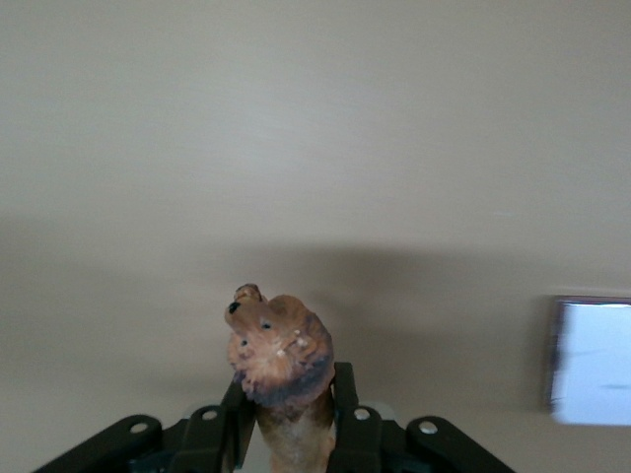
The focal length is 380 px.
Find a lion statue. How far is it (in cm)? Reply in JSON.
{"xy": [281, 360], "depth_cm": 11.9}
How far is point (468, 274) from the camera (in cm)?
26.0
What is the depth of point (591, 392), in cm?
26.6
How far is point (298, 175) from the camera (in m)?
0.252
